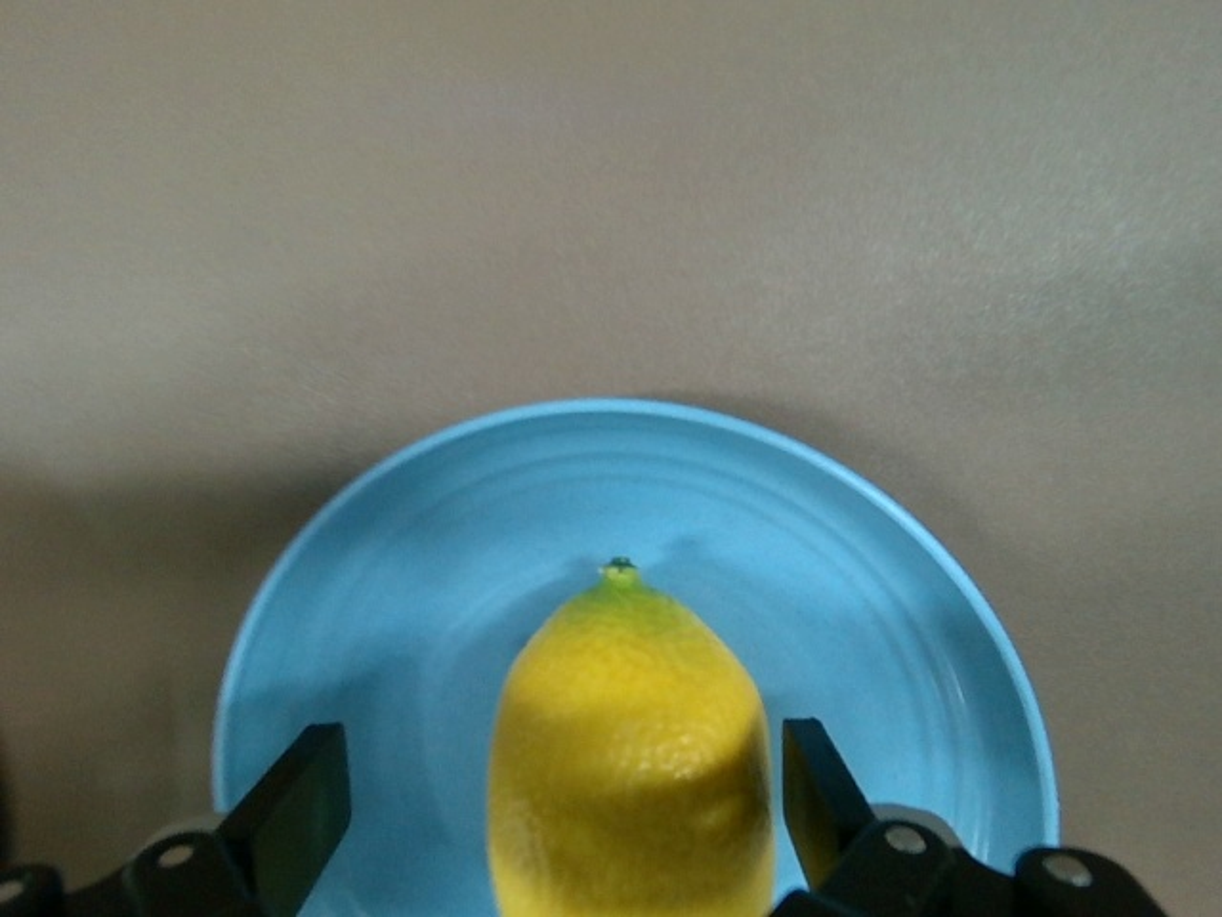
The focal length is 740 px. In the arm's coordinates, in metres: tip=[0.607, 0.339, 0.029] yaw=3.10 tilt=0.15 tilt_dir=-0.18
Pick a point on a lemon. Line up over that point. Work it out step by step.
Lemon: pixel (631, 736)
Where the gripper would land: (567, 730)
Offset right in the picture ≈ 0.018 m
Offset up in the picture ≈ 0.012 m
Picture right, in the arm's axes = (cos(yaw), sin(yaw)) = (cos(3.10), sin(3.10)) = (-0.999, 0.042)
Picture up, in the arm's axes = (-sin(yaw), cos(yaw)) = (-0.042, -0.999)
Move = offset right × picture right + offset up × picture up = 0.018 × (-0.999, 0.042) + 0.012 × (-0.042, -0.999) = (-0.018, -0.011) m
Target = tip + move = (0.607, 0.339) + (-0.018, -0.011) = (0.589, 0.328) m
Length of the move = √((-0.018)² + (-0.011)²) = 0.021 m
Lined up before moving (within 0.02 m)? 0.021 ≥ 0.02, so no
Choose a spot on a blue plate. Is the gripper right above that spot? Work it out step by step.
Blue plate: pixel (388, 621)
Where the gripper would land: (567, 730)
Offset right in the picture ≈ -0.051 m
Offset up in the picture ≈ 0.017 m
Picture right, in the arm's axes = (cos(yaw), sin(yaw)) = (cos(3.10), sin(3.10)) = (-0.999, 0.042)
Picture up, in the arm's axes = (-sin(yaw), cos(yaw)) = (-0.042, -0.999)
Move = offset right × picture right + offset up × picture up = -0.051 × (-0.999, 0.042) + 0.017 × (-0.042, -0.999) = (0.050, -0.019) m
Target = tip + move = (0.607, 0.339) + (0.050, -0.019) = (0.657, 0.320) m
Length of the move = √(0.050² + (-0.019)²) = 0.053 m
Lined up (within 0.02 m)? 0.053 ≥ 0.02, so no
